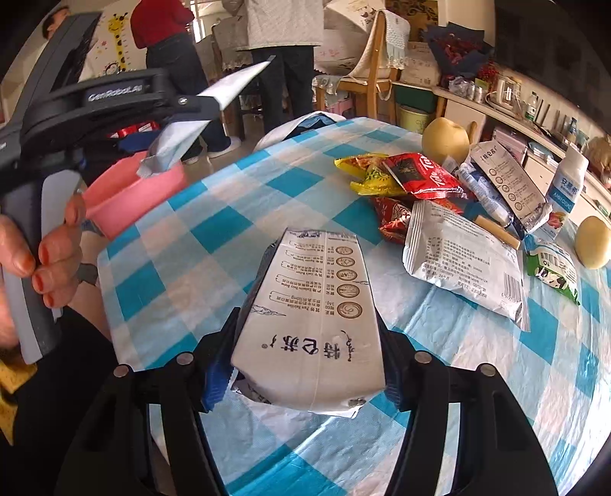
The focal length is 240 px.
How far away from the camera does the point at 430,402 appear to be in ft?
0.167

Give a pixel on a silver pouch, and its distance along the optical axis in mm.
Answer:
(462,260), 154 mm

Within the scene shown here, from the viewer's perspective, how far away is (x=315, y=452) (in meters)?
0.106

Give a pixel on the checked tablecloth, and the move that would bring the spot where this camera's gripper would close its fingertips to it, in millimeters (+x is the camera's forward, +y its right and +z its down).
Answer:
(214,229), offset (114, -103, -62)

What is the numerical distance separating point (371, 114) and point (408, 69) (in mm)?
472

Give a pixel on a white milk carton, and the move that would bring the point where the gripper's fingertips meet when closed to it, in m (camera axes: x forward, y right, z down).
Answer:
(313, 328), offset (-0.041, 0.001, -0.007)

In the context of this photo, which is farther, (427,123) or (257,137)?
(257,137)

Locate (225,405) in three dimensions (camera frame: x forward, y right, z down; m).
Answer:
(0.128, -0.056, 0.103)

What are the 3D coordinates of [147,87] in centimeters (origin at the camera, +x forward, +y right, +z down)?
(7.3, -7.8, -8.1)

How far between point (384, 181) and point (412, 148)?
19.2 centimetres

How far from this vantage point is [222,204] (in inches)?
10.77

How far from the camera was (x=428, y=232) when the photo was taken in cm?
17.7

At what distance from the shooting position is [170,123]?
4.56 inches

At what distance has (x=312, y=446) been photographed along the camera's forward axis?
0.109 meters

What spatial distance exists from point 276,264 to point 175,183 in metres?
0.307

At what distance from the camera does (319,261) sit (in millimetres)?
124

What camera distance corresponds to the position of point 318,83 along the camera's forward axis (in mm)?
1235

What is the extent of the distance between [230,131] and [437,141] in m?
1.702

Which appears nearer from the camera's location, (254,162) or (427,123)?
(254,162)

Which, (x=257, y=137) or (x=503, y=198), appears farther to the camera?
(x=257, y=137)
